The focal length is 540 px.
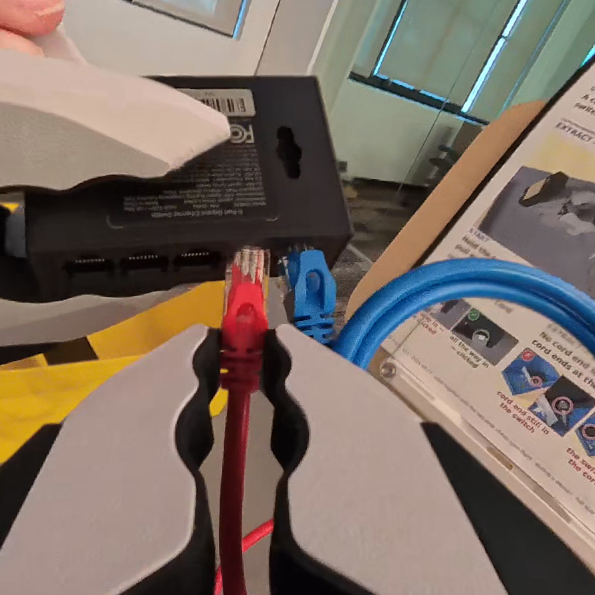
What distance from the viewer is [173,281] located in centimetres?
14.8

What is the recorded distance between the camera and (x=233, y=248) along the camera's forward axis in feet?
0.467

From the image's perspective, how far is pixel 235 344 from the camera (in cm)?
13.5

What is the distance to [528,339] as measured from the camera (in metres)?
0.387

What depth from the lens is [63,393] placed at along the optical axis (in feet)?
1.122

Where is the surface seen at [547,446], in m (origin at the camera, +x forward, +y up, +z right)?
(0.360, -0.101, 0.161)

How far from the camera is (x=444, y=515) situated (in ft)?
0.251

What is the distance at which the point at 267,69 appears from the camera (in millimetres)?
3525

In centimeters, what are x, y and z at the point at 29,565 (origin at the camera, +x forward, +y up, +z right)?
(6.3, -3.5, -3.5)

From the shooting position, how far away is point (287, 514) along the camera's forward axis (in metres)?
0.074

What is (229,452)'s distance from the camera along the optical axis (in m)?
0.134
